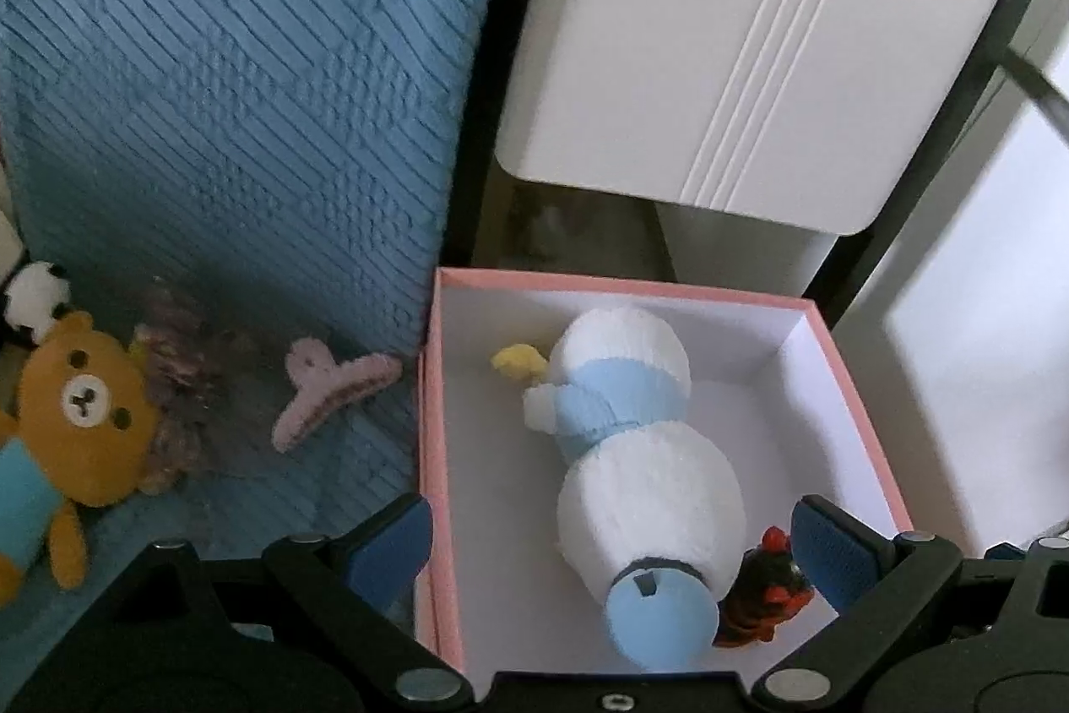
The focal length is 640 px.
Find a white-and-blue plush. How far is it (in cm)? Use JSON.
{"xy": [649, 501], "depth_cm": 38.4}
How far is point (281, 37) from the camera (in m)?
0.297
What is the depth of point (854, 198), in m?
0.489
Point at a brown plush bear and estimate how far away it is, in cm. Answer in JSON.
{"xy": [77, 443], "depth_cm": 31.2}
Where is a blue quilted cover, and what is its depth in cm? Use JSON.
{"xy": [236, 16], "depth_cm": 28.1}
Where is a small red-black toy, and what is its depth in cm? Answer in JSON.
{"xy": [771, 589], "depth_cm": 40.4}
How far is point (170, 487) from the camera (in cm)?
37.3
